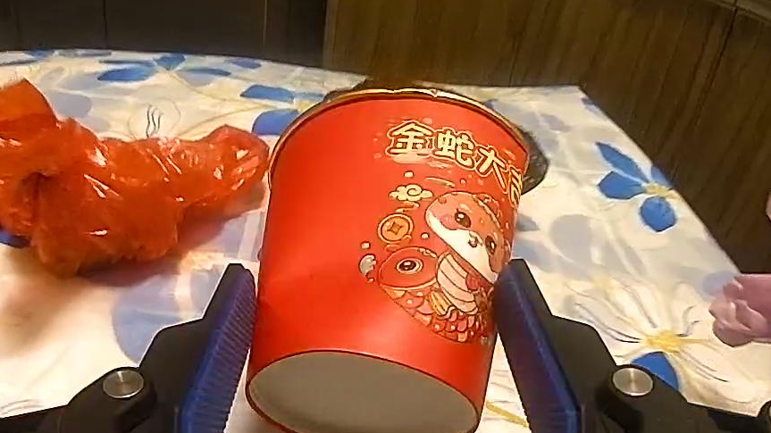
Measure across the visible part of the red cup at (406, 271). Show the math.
Actual size ≈ 5.5 cm
Endpoints: (261, 246), (492, 287)
Apparent size = √((492 − 261)² + (287 − 246)²) = 235 px
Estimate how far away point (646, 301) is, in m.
0.243
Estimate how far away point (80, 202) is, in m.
0.177
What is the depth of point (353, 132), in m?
0.144
